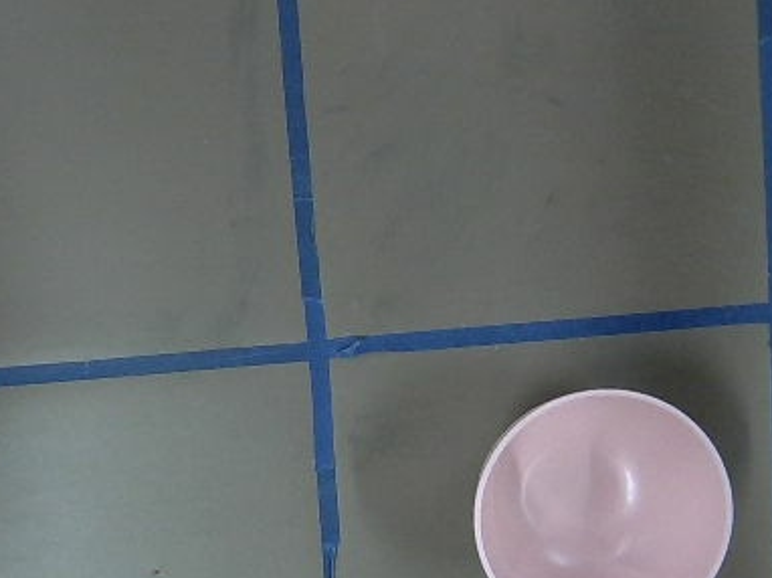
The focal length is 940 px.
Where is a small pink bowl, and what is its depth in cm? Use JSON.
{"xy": [605, 492], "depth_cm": 48.6}
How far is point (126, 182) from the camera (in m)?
0.47
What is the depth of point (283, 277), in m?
0.48
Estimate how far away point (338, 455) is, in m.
0.49
